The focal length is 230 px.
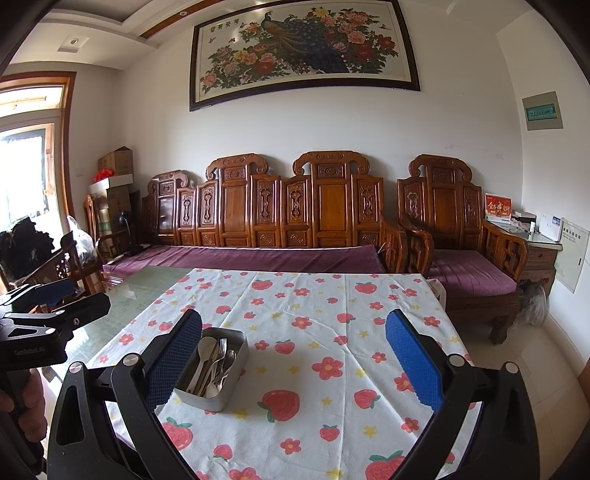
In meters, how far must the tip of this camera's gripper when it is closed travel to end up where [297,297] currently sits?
0.64

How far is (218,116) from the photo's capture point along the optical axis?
1.51 metres

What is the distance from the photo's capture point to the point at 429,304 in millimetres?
629

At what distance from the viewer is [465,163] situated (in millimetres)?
1230

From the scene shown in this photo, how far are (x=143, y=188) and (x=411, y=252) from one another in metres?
2.32

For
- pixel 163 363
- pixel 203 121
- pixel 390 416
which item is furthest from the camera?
pixel 203 121

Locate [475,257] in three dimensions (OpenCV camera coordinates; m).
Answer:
(1.177, 0.051, 1.124)

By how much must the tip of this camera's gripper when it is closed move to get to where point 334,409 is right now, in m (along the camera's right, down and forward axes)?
(0.076, 0.267, 0.219)

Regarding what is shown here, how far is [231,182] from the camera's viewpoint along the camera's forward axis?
160.2cm

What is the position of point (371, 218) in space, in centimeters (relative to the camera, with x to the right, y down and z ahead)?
(51.2, -20.5, 142.7)

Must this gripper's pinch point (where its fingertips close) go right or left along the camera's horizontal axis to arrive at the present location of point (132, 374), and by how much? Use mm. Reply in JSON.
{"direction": "left", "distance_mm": 58}

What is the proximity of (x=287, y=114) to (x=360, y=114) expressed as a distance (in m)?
0.52

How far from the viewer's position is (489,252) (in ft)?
3.67

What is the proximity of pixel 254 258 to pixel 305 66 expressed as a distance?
140.8cm

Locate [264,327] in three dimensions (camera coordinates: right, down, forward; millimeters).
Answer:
(-82, 219, 607)

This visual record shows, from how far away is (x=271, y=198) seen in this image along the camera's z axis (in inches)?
61.29

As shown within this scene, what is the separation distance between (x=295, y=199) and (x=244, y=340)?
118.2cm

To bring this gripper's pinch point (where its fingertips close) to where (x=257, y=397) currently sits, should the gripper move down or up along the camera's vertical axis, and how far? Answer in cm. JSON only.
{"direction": "down", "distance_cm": 26.2}

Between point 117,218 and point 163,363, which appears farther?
point 117,218

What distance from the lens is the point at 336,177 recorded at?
4.734 ft

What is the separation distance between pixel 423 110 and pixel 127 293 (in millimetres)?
2065

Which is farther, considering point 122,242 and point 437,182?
point 122,242

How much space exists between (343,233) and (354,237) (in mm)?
78

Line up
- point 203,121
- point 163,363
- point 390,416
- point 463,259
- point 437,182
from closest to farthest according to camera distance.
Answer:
point 163,363, point 390,416, point 463,259, point 437,182, point 203,121

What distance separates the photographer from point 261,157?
4.983ft

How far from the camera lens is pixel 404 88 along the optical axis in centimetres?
115.4
